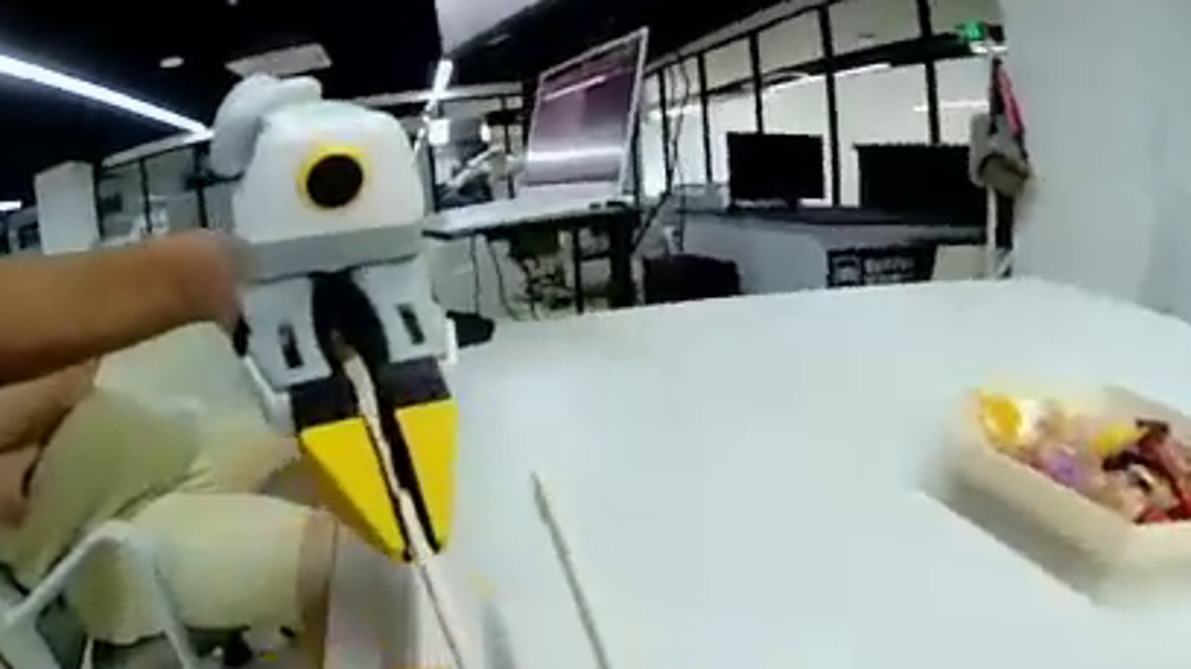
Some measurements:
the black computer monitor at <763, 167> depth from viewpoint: 269.0 centimetres
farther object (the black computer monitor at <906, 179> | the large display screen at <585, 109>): The black computer monitor
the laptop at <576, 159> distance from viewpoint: 86.2 centimetres
